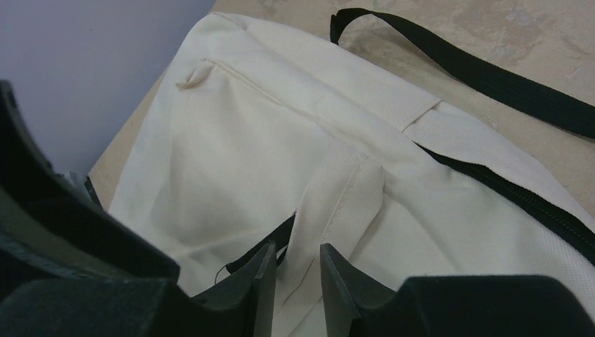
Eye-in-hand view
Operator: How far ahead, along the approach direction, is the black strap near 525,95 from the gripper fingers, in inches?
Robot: Approximately 5.2in.
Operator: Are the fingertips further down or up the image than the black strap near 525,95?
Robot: In the image, the fingertips appear further down.
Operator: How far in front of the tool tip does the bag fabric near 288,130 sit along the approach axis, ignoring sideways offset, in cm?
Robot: Estimated 8.8cm.
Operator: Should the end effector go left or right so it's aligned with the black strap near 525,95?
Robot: Hmm, right.
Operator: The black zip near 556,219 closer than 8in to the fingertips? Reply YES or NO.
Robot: YES
